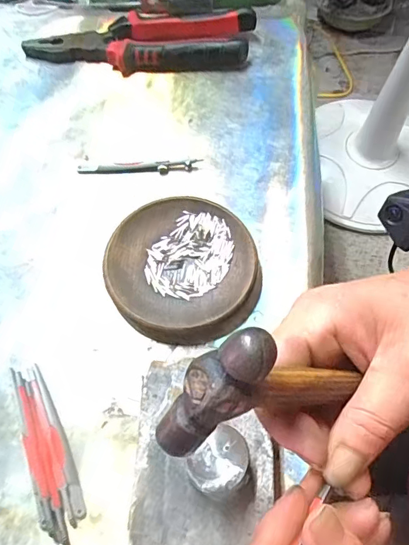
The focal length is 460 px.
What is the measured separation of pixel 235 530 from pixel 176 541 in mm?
32

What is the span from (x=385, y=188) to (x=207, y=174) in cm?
71.2

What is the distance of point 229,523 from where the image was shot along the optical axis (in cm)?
25.0

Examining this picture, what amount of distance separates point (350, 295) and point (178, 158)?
0.248m

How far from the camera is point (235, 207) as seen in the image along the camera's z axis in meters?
0.381

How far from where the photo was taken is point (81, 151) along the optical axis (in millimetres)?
412

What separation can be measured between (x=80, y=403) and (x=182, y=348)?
0.078 meters

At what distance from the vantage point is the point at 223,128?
0.422m

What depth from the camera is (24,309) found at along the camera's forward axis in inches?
13.58

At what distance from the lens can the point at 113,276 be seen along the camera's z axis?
33.9 cm

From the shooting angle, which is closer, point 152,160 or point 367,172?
point 152,160

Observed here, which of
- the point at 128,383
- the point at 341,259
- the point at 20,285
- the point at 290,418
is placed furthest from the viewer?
the point at 341,259

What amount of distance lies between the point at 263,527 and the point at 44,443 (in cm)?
17.6

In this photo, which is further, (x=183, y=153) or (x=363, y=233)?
(x=363, y=233)

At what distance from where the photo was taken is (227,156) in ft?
1.328

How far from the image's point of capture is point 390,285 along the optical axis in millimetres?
196

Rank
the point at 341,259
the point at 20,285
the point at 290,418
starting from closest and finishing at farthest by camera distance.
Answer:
1. the point at 290,418
2. the point at 20,285
3. the point at 341,259

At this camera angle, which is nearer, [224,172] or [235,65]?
[224,172]

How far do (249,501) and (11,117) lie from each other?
38.7 centimetres

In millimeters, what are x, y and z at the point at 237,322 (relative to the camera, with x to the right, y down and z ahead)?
(25, 37, 338)

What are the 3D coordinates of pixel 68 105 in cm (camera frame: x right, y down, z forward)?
(-12.9, -15.9, 43.6)

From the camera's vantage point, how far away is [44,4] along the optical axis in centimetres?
51.0

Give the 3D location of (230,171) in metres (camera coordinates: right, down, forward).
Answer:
(0.023, -0.089, 0.398)
